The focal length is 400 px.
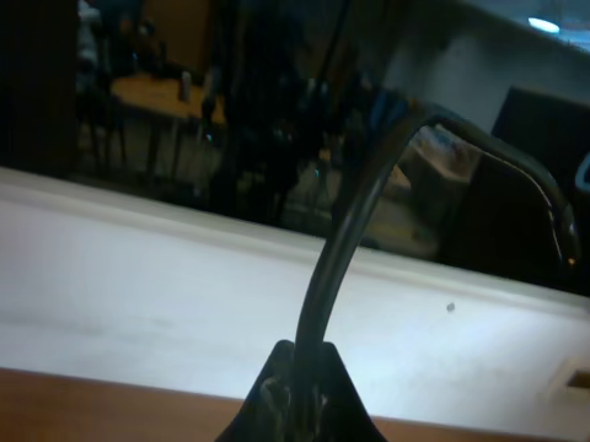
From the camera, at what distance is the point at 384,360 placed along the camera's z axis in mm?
829

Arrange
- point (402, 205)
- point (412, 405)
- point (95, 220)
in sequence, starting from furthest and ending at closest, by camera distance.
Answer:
point (412, 405)
point (402, 205)
point (95, 220)

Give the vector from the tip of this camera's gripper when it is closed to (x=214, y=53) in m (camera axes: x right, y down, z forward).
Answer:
(-0.127, -0.293, 0.526)

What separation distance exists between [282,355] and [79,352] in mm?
825

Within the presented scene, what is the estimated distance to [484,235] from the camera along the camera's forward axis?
778mm

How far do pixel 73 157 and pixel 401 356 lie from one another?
726 mm

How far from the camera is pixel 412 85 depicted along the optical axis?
648 mm

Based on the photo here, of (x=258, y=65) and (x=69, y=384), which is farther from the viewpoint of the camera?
(x=69, y=384)

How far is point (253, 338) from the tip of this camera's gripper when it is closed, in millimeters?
715

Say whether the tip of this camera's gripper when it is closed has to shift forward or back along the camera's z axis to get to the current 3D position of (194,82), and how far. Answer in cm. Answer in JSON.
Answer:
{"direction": "forward", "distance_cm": 54.3}

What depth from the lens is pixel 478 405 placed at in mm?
919

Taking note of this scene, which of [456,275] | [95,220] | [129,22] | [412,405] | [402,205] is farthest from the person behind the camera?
[412,405]

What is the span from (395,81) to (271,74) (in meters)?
0.202

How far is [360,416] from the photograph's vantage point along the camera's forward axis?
0.061m

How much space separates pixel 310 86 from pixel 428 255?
1.329 ft

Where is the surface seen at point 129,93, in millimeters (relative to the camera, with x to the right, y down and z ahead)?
(-261, -201, 641)

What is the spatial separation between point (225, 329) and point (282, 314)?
0.112 m

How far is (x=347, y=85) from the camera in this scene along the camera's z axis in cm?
64.7

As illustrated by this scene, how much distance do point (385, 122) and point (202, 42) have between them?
319 mm

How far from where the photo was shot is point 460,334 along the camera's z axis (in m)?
0.810

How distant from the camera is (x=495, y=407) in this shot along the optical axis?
3.039 feet

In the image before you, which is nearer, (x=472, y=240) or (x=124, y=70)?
(x=124, y=70)

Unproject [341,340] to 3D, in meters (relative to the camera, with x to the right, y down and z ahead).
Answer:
(0.093, 0.240, 0.796)

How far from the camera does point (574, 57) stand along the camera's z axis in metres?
0.634

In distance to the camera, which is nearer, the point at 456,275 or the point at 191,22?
the point at 191,22

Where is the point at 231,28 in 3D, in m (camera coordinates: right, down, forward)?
(-0.095, -0.291, 0.607)

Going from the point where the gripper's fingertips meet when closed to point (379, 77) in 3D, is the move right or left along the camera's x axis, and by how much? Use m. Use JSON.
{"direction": "right", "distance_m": 0.134}
